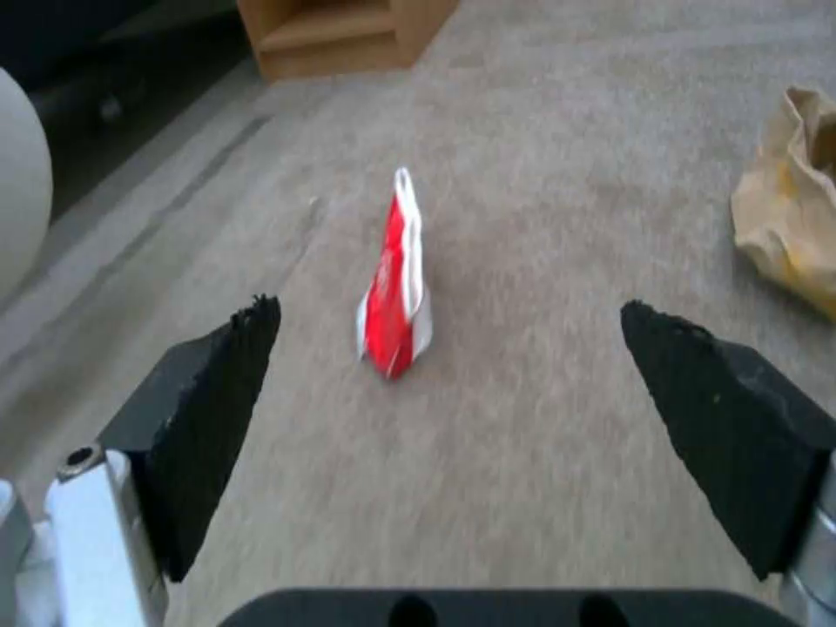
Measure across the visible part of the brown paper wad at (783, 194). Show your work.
Physical span ≈ 14.6 cm
Opposite edges: (783, 97), (783, 285)
Apparent span = 285 - 97 = 188 px
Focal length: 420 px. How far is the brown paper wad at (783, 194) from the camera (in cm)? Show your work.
Depth = focal length × physical span / apparent span = 420 × 14.6 / 188 = 32.6 cm
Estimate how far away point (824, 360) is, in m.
0.30
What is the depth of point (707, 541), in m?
0.26
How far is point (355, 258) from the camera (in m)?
0.52
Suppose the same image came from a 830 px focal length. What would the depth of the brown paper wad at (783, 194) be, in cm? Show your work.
Depth = focal length × physical span / apparent span = 830 × 14.6 / 188 = 64.5 cm
